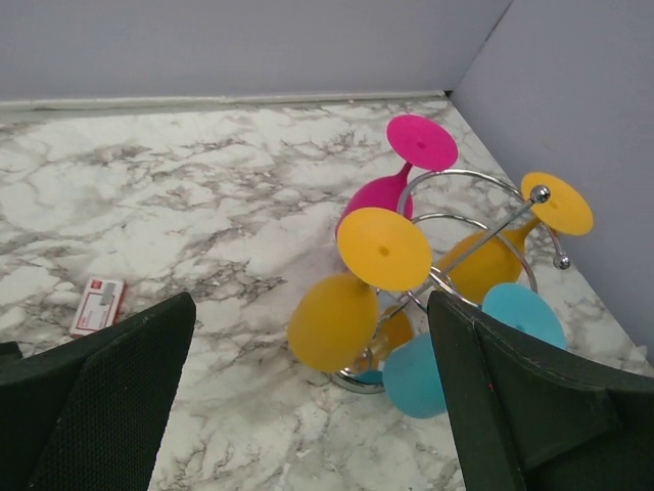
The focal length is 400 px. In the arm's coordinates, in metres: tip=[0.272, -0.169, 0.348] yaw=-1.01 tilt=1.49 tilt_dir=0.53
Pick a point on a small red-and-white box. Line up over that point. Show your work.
Small red-and-white box: pixel (100, 302)
Going straight down, the gripper lands at: (219, 448)
Gap right in the picture ~ -0.147 m
Gap up in the picture ~ 0.134 m
Picture right, in the arm's axes = (cos(yaw), sin(yaw)) = (cos(-1.01), sin(-1.01)) = (0.532, -0.847)
Picture up, in the arm's axes = (-sin(yaw), cos(yaw)) = (0.847, 0.532)
Move = gap right * picture right + gap up * picture up = -0.147 * (0.532, -0.847) + 0.134 * (0.847, 0.532) = (0.035, 0.196) m
New position = tip + move = (0.272, -0.169) + (0.035, 0.196) = (0.307, 0.027) m
Distance to move = sqrt(0.035**2 + 0.196**2) = 0.199 m
Already lined up (within 0.02 m)? 0.199 >= 0.02, so no
